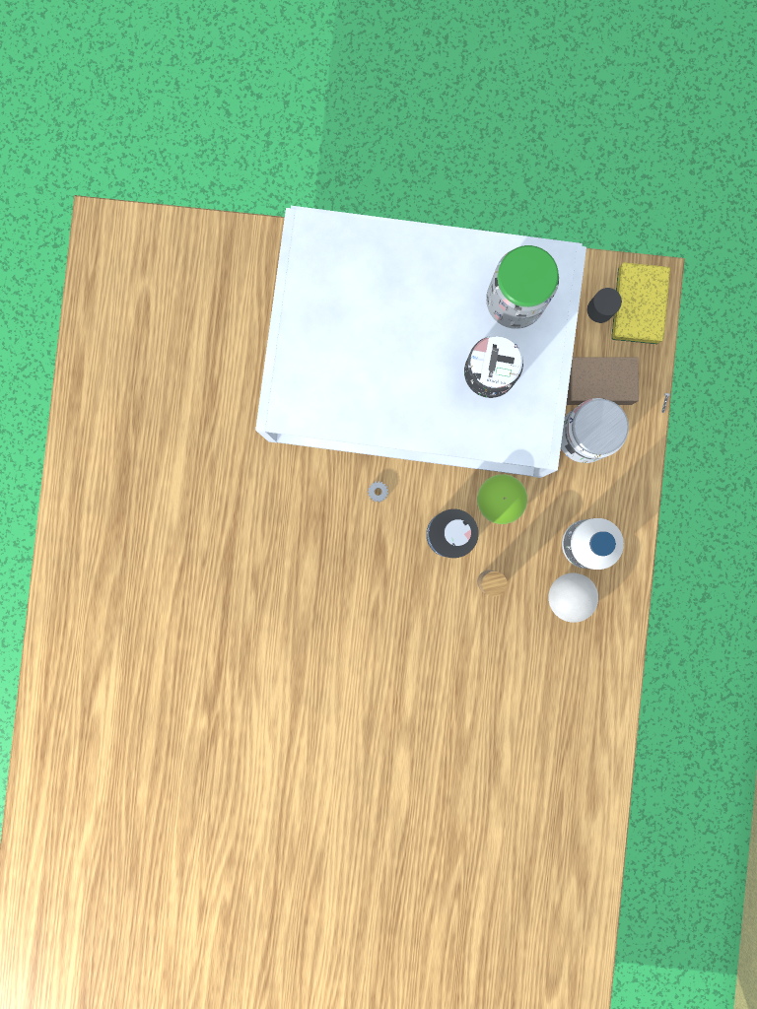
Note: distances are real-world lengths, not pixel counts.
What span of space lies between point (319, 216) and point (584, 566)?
539mm

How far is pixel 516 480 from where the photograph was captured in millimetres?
1687

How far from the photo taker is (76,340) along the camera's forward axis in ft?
5.716

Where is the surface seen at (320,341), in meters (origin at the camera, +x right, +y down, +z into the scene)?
(-0.069, -0.195, 1.566)

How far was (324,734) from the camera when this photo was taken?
172.3 cm

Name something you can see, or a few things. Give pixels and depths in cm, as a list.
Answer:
- jar [493, 366]: 146.6 cm

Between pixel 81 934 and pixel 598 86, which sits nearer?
pixel 81 934

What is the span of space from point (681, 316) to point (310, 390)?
1.073 meters

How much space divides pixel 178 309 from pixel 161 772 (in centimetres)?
61.2

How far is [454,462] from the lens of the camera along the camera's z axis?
1722 mm

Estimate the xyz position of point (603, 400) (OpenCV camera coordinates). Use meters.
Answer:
(0.276, -0.127, 1.603)

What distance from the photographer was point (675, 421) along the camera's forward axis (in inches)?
94.32

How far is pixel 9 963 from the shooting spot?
5.631ft

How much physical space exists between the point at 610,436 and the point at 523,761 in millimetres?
447

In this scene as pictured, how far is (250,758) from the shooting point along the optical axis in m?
1.723

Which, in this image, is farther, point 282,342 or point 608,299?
point 608,299

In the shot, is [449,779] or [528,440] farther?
[449,779]

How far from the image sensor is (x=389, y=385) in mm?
1563
